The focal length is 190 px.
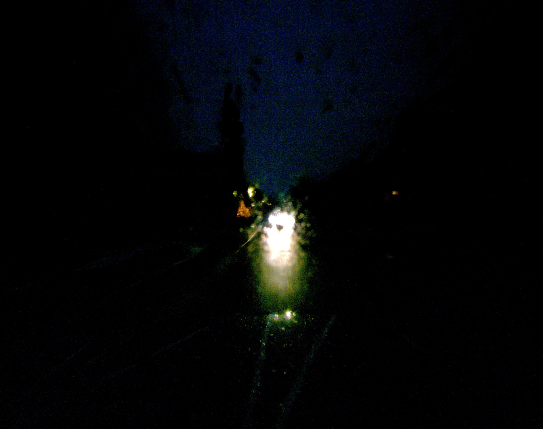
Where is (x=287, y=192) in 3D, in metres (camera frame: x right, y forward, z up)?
(5.22, 66.67, 8.28)

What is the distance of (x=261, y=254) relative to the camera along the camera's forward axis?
8105 mm

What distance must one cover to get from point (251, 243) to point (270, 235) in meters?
3.80

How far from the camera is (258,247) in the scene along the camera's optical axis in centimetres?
961

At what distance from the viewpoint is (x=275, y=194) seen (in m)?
34.6

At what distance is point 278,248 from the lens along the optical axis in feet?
29.9

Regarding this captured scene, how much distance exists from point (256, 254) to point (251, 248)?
1.57 meters

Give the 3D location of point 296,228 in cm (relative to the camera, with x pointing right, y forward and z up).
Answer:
(256, 2037, -128)

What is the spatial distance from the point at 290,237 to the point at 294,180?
5466 cm

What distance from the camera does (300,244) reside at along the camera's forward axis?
34.0 feet

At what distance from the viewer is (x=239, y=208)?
123 ft

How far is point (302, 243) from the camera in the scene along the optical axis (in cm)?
1085

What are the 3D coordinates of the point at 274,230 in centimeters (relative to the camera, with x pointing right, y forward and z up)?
(17, 1796, -135)

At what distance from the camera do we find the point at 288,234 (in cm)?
1512

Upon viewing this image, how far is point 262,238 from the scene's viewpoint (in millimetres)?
13076

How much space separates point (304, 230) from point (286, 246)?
27.3ft
